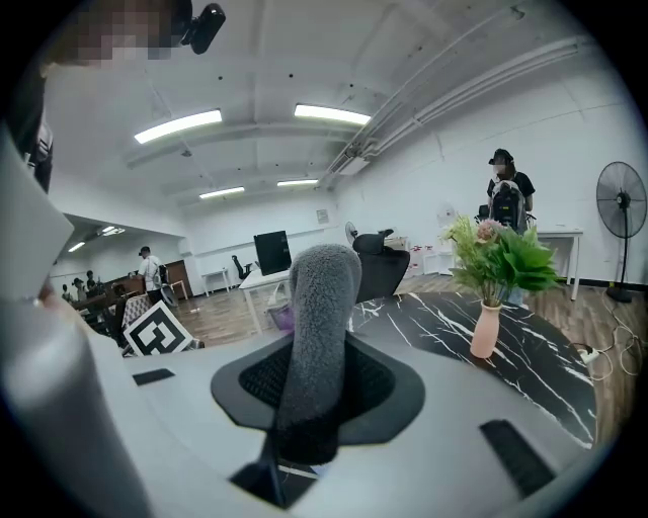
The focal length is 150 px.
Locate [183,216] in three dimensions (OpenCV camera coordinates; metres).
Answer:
(-4.833, -1.415, 4.070)

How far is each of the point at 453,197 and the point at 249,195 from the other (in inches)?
222.45

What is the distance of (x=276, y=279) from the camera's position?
1.513 meters

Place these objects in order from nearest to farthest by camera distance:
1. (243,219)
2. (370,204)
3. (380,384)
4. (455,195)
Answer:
1. (380,384)
2. (455,195)
3. (370,204)
4. (243,219)

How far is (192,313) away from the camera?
2.929 meters

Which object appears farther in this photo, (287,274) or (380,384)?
(287,274)

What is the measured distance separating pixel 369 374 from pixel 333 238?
18.955 ft

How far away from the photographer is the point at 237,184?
3899 mm

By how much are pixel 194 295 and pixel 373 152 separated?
702.6 centimetres

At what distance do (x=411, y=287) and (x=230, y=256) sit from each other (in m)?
5.310

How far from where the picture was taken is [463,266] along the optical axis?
0.266m

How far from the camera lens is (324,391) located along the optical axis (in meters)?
0.069

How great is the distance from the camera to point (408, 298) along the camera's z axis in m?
0.600

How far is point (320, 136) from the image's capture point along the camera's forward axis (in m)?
2.807

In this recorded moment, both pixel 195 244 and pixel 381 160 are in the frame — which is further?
pixel 195 244

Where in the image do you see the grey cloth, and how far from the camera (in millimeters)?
(319, 304), 85 millimeters

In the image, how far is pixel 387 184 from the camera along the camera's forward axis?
343.3 centimetres

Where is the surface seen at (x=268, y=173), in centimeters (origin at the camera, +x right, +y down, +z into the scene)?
(-165.4, -249.9, 409.0)
